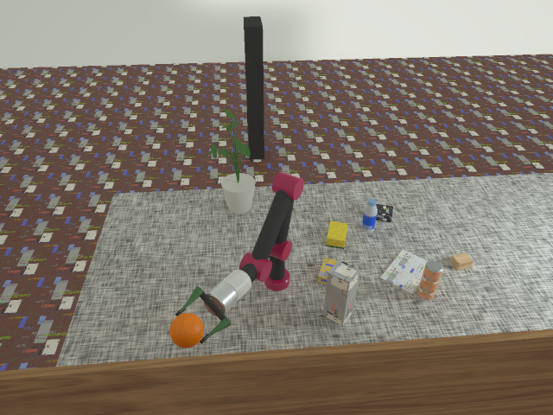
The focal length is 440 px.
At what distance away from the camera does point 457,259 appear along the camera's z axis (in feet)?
5.040

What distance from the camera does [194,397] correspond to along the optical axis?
1.003 m

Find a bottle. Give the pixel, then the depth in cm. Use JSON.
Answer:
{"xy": [369, 216], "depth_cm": 164.6}

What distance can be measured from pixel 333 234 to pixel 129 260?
0.740m

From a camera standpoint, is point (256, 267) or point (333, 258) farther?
point (333, 258)

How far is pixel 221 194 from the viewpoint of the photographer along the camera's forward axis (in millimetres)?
1887

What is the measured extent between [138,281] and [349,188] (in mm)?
957

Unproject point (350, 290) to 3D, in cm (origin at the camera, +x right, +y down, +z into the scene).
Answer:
(21.2, 23.7, 126.9)

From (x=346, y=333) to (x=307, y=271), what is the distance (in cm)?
27.3

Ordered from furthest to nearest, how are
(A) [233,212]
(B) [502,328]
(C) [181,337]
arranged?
(A) [233,212], (B) [502,328], (C) [181,337]

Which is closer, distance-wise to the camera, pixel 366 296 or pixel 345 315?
pixel 345 315

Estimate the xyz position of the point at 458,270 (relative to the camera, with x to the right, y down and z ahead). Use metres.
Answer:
(0.632, 0.218, 1.538)

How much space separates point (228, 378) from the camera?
3.178 feet

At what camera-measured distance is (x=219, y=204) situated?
1.829 meters

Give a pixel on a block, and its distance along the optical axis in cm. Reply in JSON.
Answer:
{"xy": [461, 261], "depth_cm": 153.0}

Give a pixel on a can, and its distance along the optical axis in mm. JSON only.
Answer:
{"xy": [429, 279], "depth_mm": 1377}

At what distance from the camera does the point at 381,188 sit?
1.930m

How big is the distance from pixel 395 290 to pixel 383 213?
37.2 cm

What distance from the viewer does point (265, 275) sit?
1283 millimetres

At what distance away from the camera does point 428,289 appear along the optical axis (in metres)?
1.401
